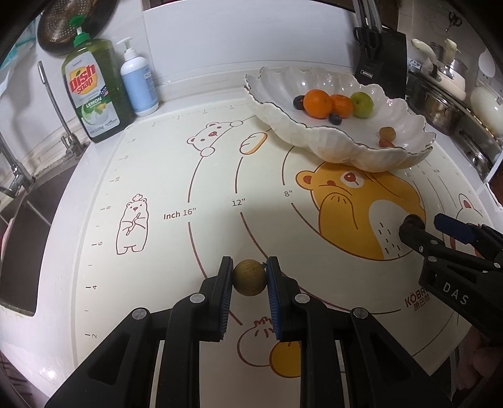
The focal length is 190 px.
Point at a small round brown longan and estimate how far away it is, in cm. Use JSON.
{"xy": [248, 274], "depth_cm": 10.3}
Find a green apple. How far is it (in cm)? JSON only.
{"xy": [364, 104], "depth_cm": 24.5}
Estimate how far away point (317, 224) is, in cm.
16.7
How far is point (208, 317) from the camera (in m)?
0.069
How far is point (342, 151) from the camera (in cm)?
15.2
